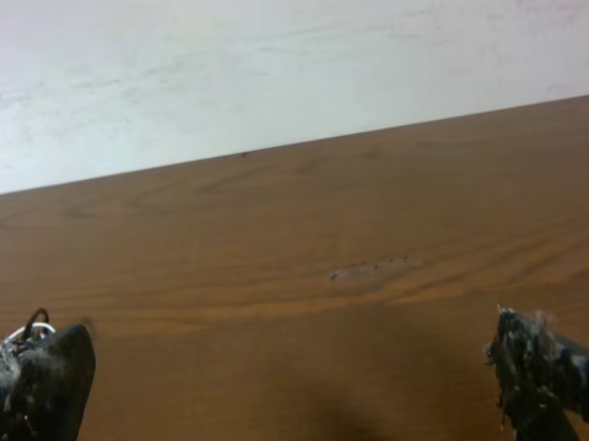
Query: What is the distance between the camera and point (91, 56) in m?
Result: 0.521
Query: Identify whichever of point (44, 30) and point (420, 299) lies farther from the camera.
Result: point (44, 30)
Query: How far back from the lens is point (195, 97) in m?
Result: 0.550
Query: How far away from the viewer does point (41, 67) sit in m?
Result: 0.529
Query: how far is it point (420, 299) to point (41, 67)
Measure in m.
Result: 0.564
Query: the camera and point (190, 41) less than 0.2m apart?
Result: no
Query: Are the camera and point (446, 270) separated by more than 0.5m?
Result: no
